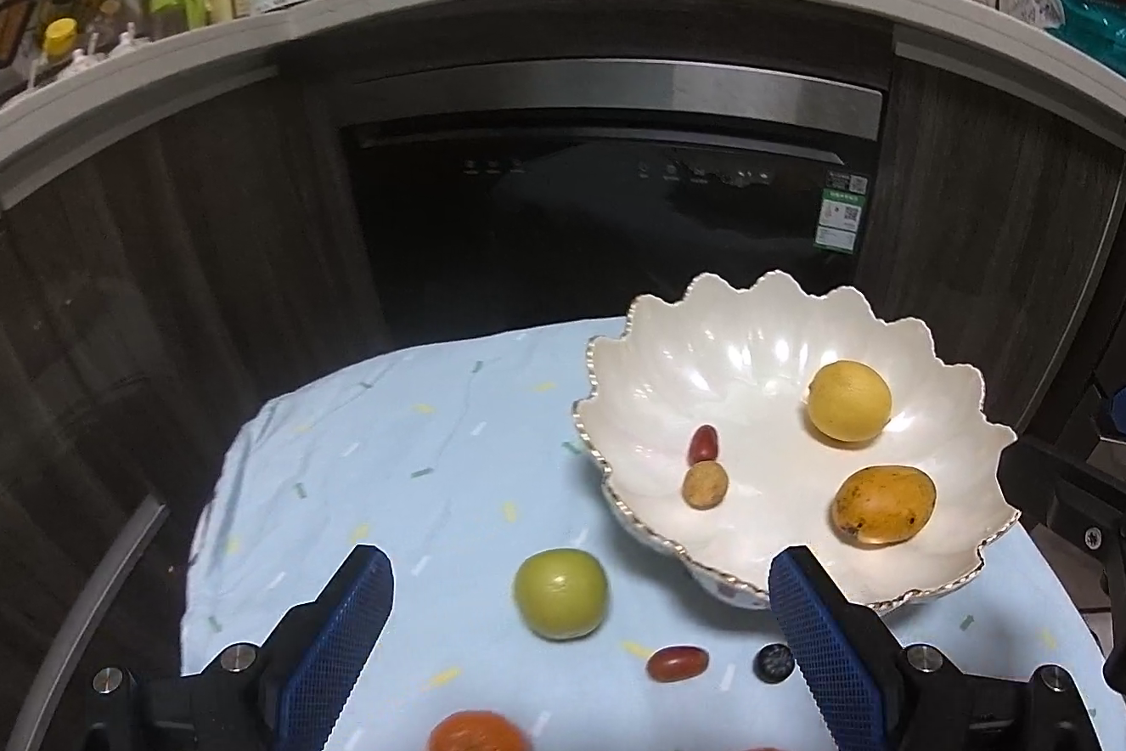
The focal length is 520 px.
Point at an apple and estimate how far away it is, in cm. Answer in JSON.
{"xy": [560, 593], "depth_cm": 23.7}
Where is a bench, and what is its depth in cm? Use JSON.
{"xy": [435, 427], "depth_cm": 37.4}
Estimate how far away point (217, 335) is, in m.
0.459
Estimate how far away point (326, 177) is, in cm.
55.7
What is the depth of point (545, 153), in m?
0.495
